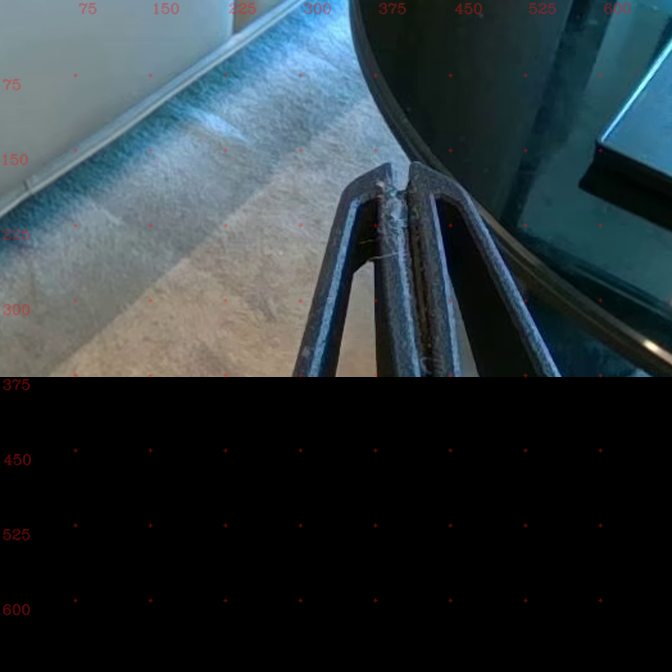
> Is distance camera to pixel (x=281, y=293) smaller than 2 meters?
yes
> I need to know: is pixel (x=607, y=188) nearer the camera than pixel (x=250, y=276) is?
yes
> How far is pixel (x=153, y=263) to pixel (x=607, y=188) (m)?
roughly 0.656 meters
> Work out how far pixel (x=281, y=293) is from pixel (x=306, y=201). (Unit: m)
~0.169 meters
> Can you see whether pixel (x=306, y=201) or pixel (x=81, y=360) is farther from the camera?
Probably pixel (x=306, y=201).
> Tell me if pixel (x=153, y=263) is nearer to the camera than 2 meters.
yes
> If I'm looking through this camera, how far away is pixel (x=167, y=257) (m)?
Close to 1.069 meters.
